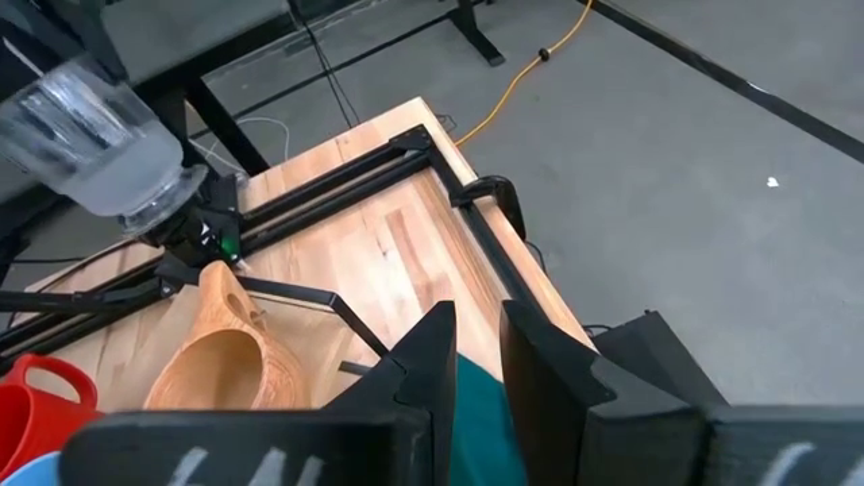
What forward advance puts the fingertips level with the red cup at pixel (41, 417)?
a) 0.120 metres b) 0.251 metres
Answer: a
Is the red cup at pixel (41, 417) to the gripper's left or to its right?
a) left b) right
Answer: a
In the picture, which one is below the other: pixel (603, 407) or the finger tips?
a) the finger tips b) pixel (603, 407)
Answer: b
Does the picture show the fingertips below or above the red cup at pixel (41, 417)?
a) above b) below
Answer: a
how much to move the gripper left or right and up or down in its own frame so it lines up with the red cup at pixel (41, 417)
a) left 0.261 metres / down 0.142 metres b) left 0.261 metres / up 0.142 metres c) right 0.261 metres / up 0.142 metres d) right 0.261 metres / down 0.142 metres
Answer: a
